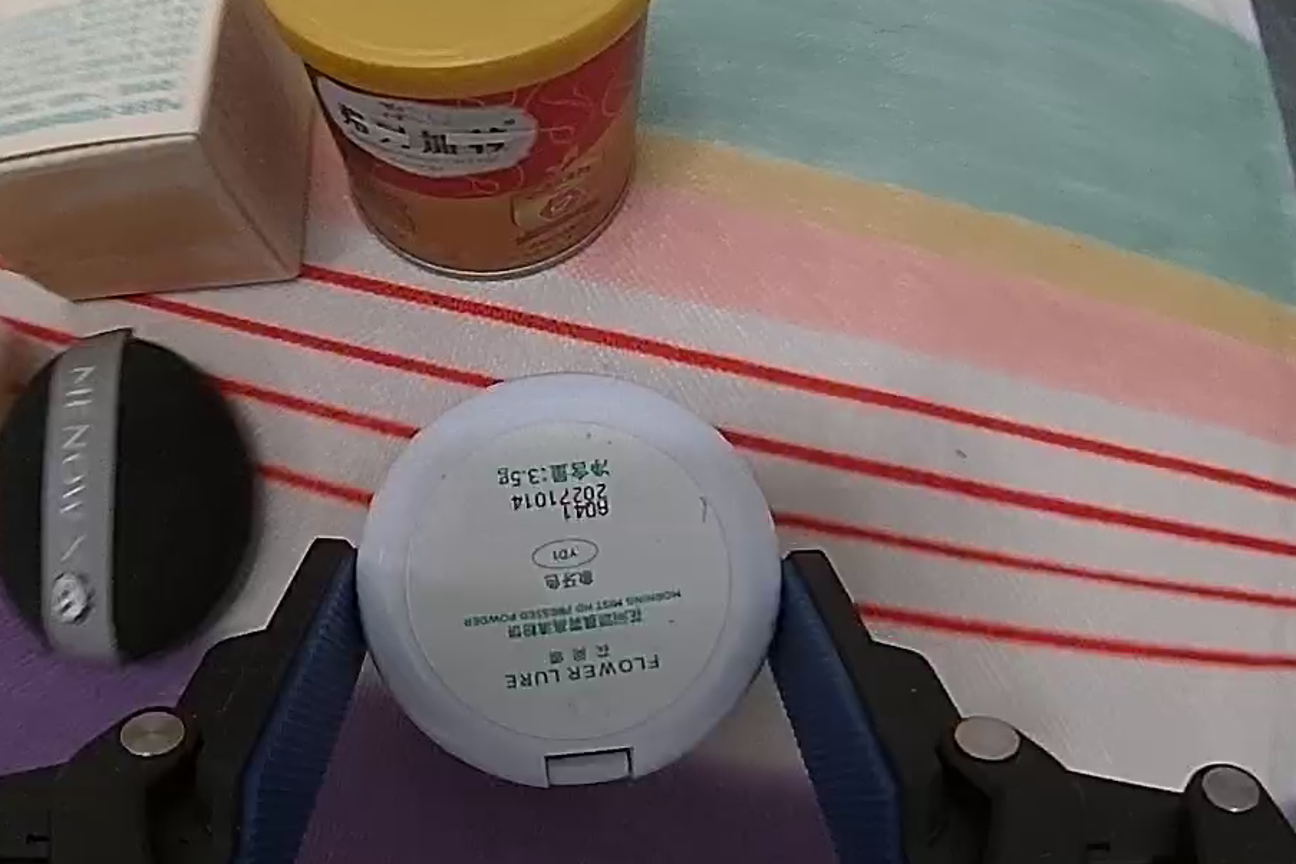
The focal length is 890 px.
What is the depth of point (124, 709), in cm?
13.1
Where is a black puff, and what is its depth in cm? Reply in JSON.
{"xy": [132, 492], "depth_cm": 13.0}
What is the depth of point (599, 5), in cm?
10.6
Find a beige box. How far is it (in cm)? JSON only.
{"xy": [125, 119], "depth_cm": 11.3}
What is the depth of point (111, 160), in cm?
11.5
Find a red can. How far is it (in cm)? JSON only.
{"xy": [477, 35], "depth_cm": 10.5}
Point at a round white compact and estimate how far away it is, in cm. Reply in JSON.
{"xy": [567, 573], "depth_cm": 10.9}
